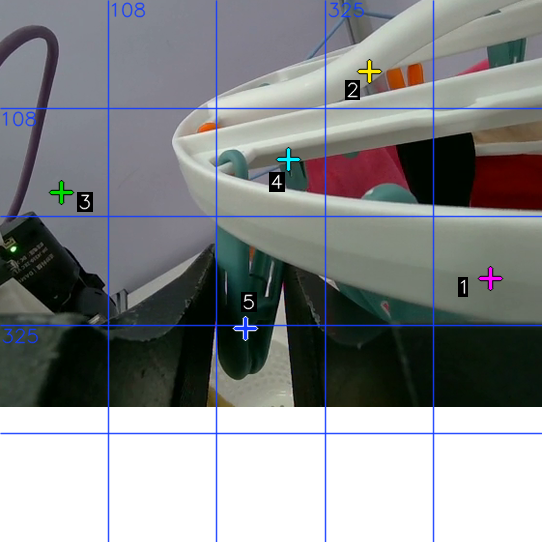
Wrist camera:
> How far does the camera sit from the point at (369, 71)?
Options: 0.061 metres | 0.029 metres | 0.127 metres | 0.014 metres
0.127 metres
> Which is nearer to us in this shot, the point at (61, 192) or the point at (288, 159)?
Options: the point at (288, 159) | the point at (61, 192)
the point at (288, 159)
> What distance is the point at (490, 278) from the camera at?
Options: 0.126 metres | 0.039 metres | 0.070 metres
0.070 metres
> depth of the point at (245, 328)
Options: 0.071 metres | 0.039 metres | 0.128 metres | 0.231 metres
0.128 metres
